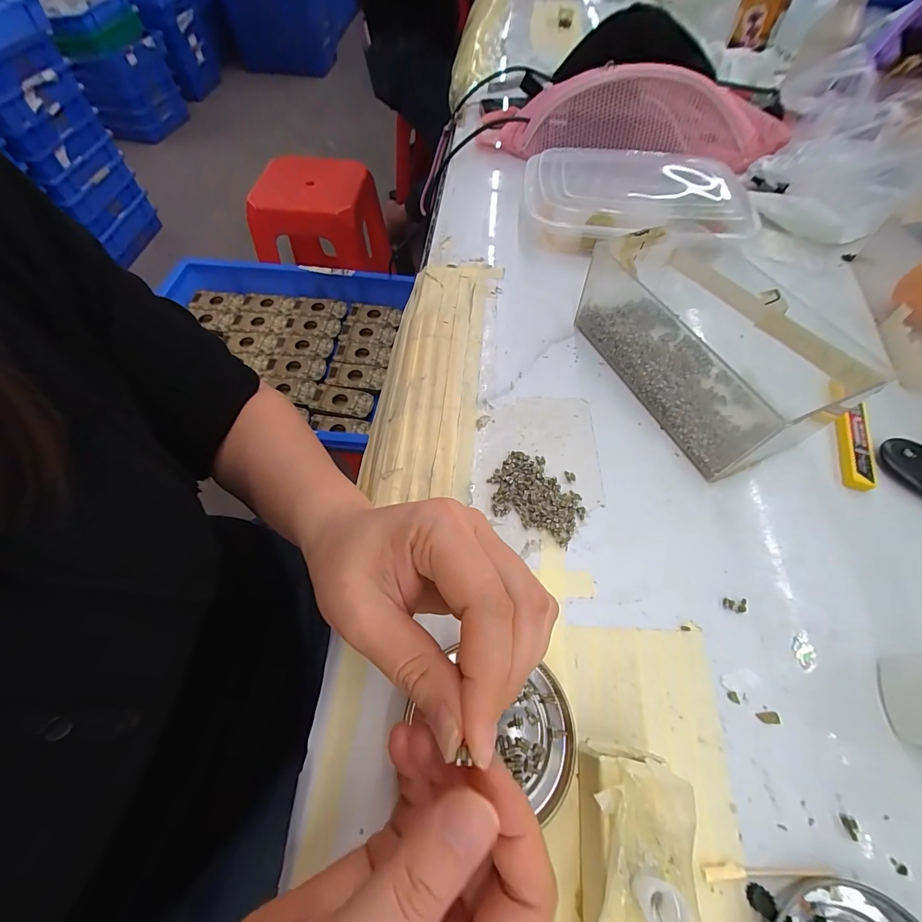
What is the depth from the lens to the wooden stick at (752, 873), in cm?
16.9
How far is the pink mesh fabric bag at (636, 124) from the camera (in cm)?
45.4
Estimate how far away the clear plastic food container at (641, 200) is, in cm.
39.8
